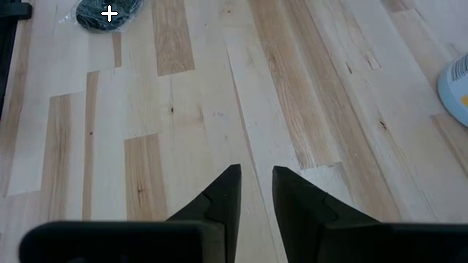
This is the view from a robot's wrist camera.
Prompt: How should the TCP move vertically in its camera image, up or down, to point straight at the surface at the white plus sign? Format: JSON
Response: {"estimate": "up"}

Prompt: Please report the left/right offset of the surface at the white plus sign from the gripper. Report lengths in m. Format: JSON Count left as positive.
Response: {"left_m": 0.181}

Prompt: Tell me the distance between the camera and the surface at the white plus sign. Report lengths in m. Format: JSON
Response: {"estimate_m": 0.318}

